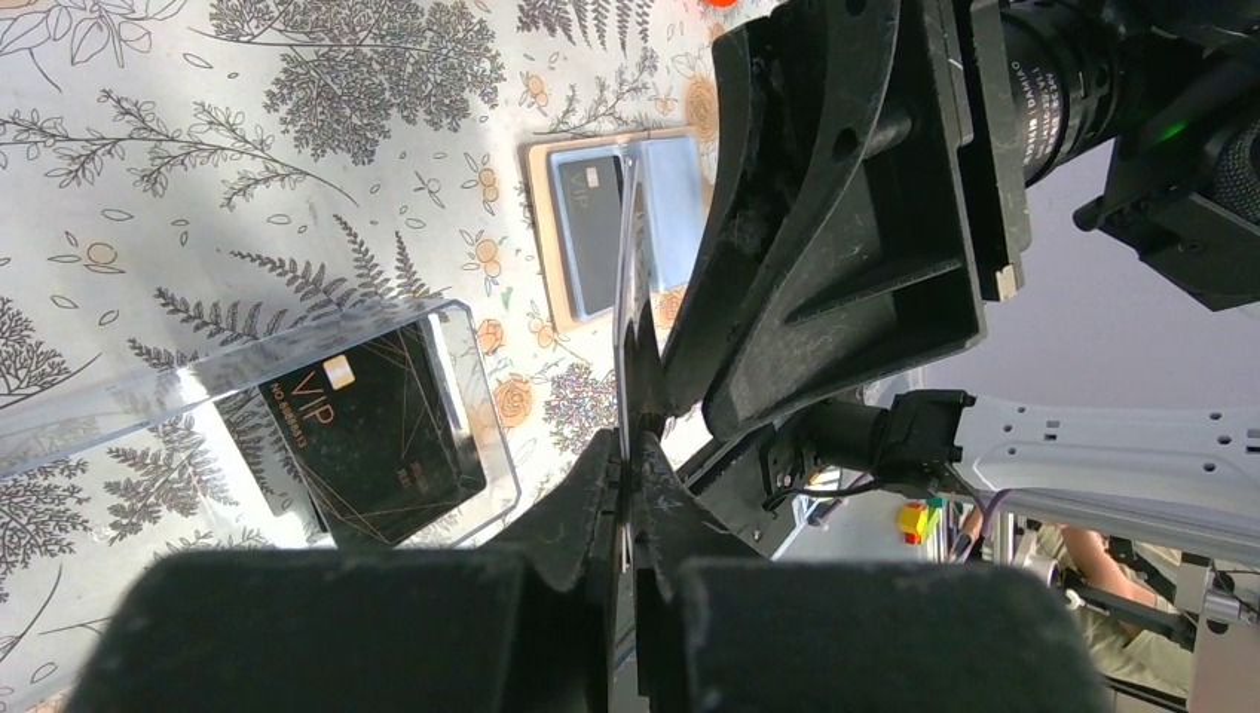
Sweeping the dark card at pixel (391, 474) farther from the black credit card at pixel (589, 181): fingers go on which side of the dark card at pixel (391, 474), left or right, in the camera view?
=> right
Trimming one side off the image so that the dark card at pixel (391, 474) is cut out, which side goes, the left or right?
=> left
